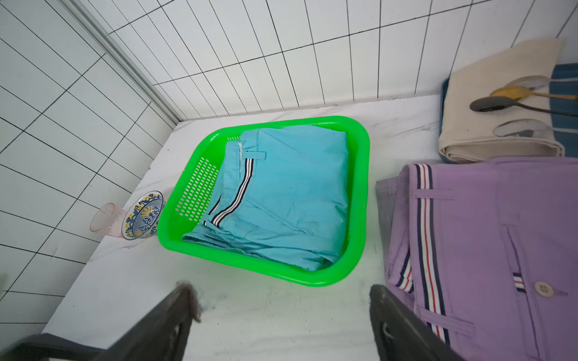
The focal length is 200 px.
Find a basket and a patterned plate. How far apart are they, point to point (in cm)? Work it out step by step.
Basket: pixel (187, 203), depth: about 44.1 cm
Patterned plate: pixel (141, 223), depth: about 52.3 cm
Difference in the image plane: about 16.9 cm
Depth difference = 52.3 - 44.1 = 8.2 cm
Total distance = sqrt(difference in the image plane^2 + depth difference^2) = sqrt(16.9^2 + 8.2^2) = 18.8 cm
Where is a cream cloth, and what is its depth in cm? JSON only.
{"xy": [470, 143], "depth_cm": 31.4}
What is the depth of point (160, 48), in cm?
58.5
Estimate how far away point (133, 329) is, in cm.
6.9
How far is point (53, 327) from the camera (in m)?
0.483
